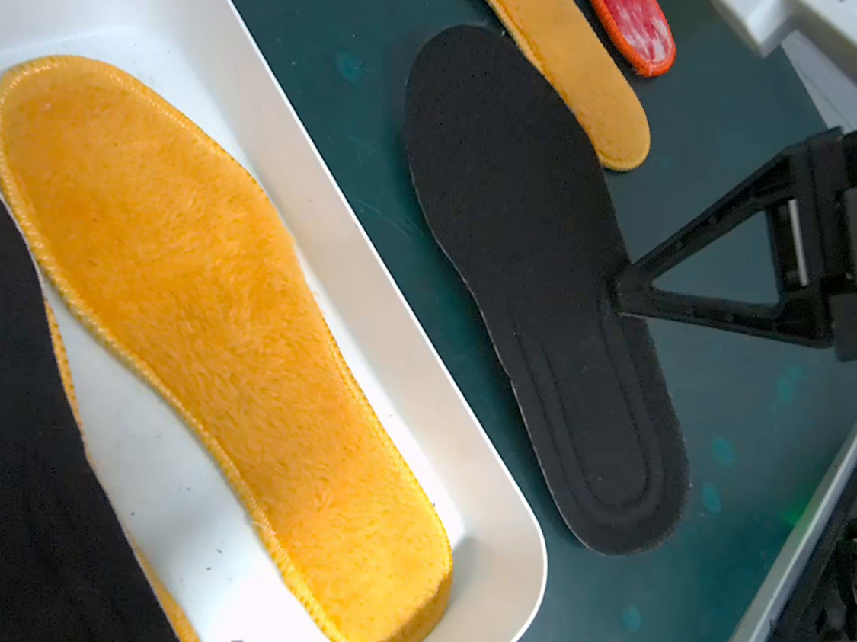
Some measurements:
(1) Estimate the width of the plush orange-yellow insole @ (157, 234): is it above 100 millimetres?
(A) Yes (B) No
Solution: (B) No
(2) Toward which side of the frame must the plush orange-yellow insole @ (157, 234) be moved to get to the black insole @ (502, 158)? Choose left or right.
(A) right (B) left
Solution: (A) right
